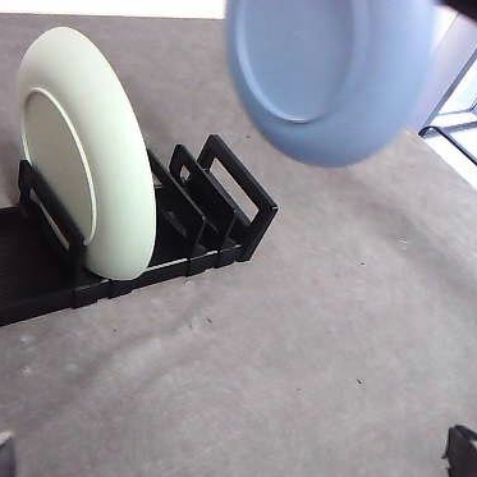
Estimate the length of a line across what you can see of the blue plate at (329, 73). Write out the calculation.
Actual size ≈ 12.4 cm
Edge pixels: (234, 83), (422, 83)
Apparent size = 422 − 234 = 188 px
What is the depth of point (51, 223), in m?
0.524
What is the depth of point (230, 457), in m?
0.474
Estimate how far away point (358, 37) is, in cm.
32.5
